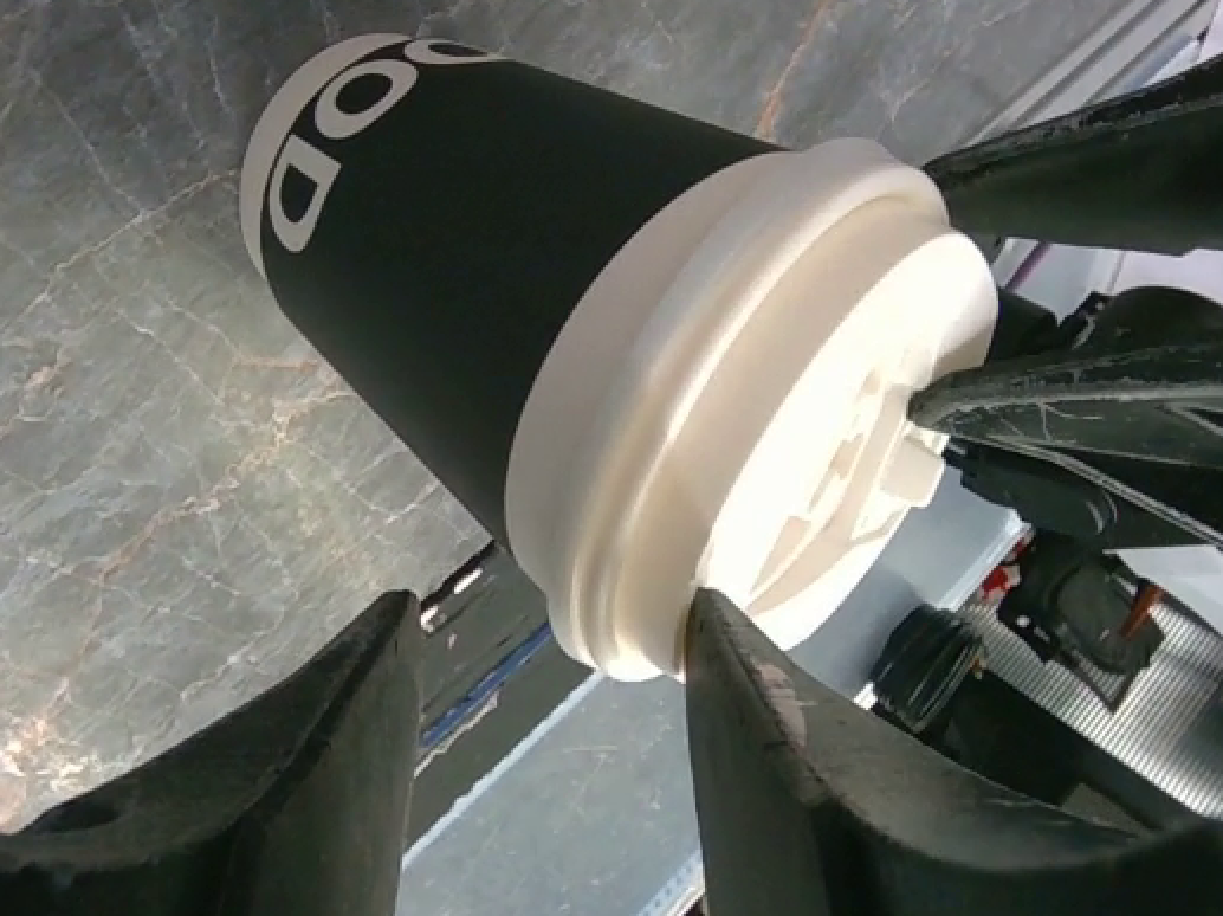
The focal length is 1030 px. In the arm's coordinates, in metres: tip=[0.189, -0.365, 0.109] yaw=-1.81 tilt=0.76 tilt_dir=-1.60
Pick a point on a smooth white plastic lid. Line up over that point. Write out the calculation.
Smooth white plastic lid: pixel (722, 460)
Spot straight below the gripper: (547, 602)
Gap right in the image ≈ 0.013 m
Gap up in the image ≈ 0.031 m
Image right, in the arm's axes = (cos(yaw), sin(yaw)) = (cos(-1.81), sin(-1.81)) = (-0.237, -0.972)
Image up, in the arm's axes = (-sin(yaw), cos(yaw)) = (0.972, -0.237)
Move = gap right * image right + gap up * image up = 0.013 * (-0.237, -0.972) + 0.031 * (0.972, -0.237) = (0.027, -0.020) m
Goal = tip + move = (0.189, -0.365) + (0.027, -0.020) = (0.216, -0.385) m
Length of the move = sqrt(0.027^2 + (-0.020)^2) = 0.034 m
Lined up to begin with (within 0.02 m)? 0.034 >= 0.02, so no
